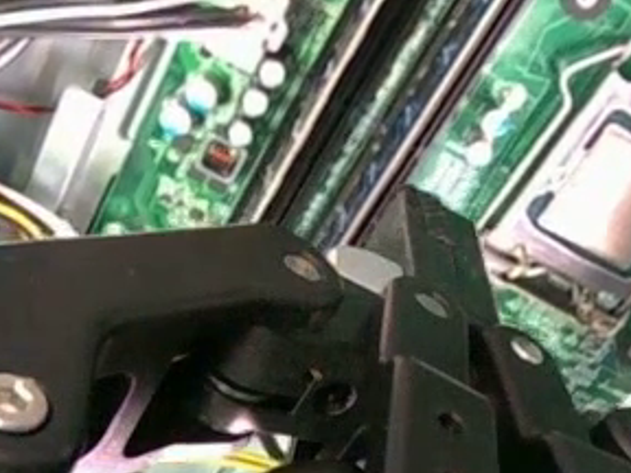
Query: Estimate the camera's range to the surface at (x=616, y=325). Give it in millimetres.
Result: The camera is 245 millimetres from the surface at (x=616, y=325).
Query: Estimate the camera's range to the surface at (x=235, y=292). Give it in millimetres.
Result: The camera is 106 millimetres from the surface at (x=235, y=292).
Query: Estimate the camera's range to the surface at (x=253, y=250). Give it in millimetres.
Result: The camera is 117 millimetres from the surface at (x=253, y=250).
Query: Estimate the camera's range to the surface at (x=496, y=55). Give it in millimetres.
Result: The camera is 215 millimetres from the surface at (x=496, y=55).
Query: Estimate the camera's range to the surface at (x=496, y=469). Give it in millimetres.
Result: The camera is 89 millimetres from the surface at (x=496, y=469).
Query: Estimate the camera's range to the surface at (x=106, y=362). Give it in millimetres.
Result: The camera is 93 millimetres from the surface at (x=106, y=362).
